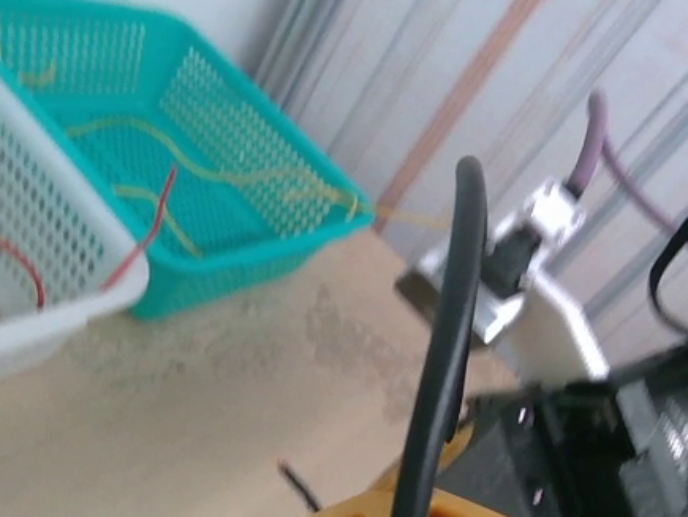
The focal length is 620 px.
### Estimate the true distance between pixel (71, 187) and pixel (315, 125).
Just about 52.0 cm.

### 110 cm: is pixel (241, 508) farther than that from the camera? Yes or no?
No

### From the camera's point of view, which is nearer: pixel (68, 70) or pixel (71, 187)?
Pixel (71, 187) is nearer.

